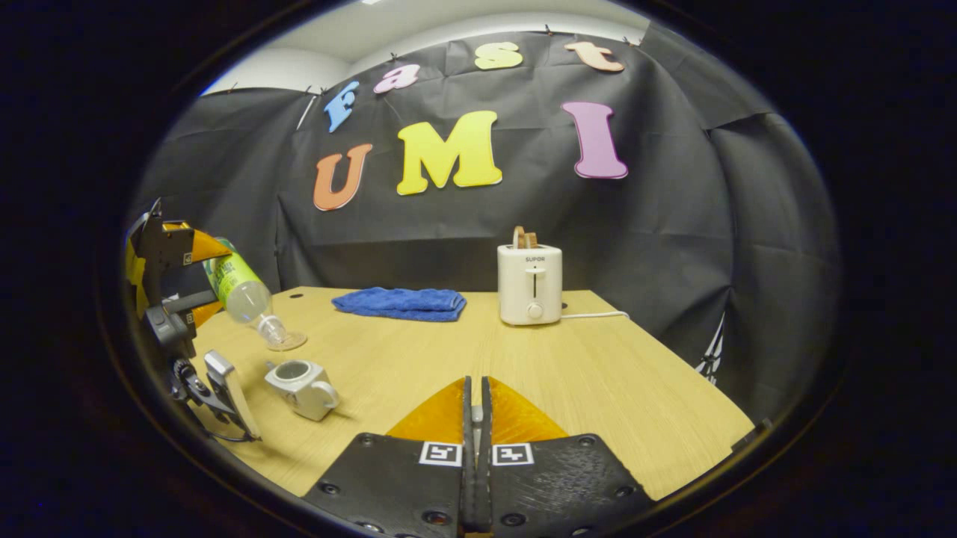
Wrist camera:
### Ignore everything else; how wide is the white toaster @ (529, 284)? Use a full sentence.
From the image, the width of the white toaster @ (529, 284) is estimated at 4.9in.

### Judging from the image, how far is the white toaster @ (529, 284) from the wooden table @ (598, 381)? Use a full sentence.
The white toaster @ (529, 284) and the wooden table @ (598, 381) sit about 9.5in from each other.

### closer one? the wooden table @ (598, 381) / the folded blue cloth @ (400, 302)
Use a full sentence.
Looking at the wooden table @ (598, 381) and the folded blue cloth @ (400, 302), the camera sits closer to the wooden table.

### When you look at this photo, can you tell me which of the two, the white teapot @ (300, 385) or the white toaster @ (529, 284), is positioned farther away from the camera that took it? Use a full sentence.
Depth comparison of the white teapot @ (300, 385) and the white toaster @ (529, 284): the farther is the white toaster.

